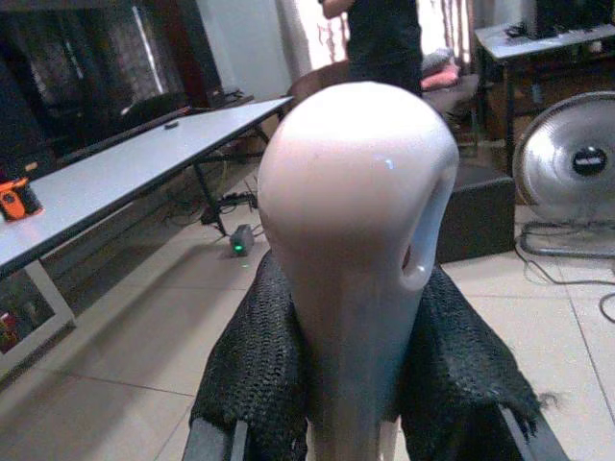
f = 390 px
**Question:** Is the distance from the camera to point column 332, row 421 greater than the distance to point column 551, row 254?
a: No b: Yes
**Answer:** a: No

**Question:** Point column 423, row 321 closer than point column 593, row 287?
a: No b: Yes
**Answer:** b: Yes

**Question:** State how much farther from the camera point column 528, row 140 is than point column 309, row 408.
a: 178.7 centimetres b: 111.5 centimetres
**Answer:** b: 111.5 centimetres

**Question:** Depth to point column 254, row 344, please.
a: 6.2 centimetres b: 3.7 centimetres
**Answer:** a: 6.2 centimetres

**Question:** How far is point column 528, row 140 located from point column 332, row 421?
a: 1309.4 centimetres b: 611.8 centimetres c: 133.6 centimetres d: 285.8 centimetres
**Answer:** c: 133.6 centimetres

